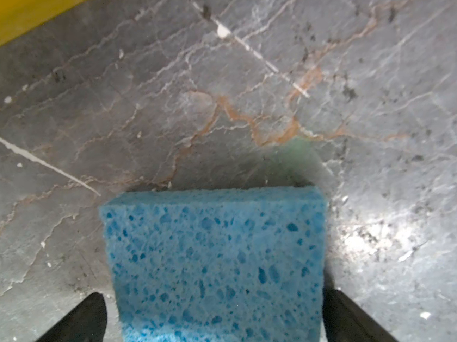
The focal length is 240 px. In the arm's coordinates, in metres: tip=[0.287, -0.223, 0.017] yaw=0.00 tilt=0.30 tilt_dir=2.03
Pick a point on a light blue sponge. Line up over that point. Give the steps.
Light blue sponge: pixel (214, 265)
Going straight down, the gripper lands at: (213, 309)
Offset right in the image ~ 0.002 m
Offset up in the image ~ 0.024 m
Image right, in the arm's axes = (cos(yaw), sin(yaw)) = (cos(0.00), sin(0.00)) = (1.000, 0.000)
Image up, in the arm's axes = (-sin(yaw), cos(yaw)) = (0.000, 1.000)
Move = offset right * image right + offset up * image up = 0.002 * (1.000, 0.000) + 0.024 * (0.000, 1.000) = (0.002, 0.024) m
New position = tip + move = (0.287, -0.223) + (0.002, 0.024) = (0.289, -0.199) m
Length of the move = sqrt(0.002**2 + 0.024**2) = 0.024 m
Lined up before moving (within 0.02 m)? 0.024 >= 0.02, so no
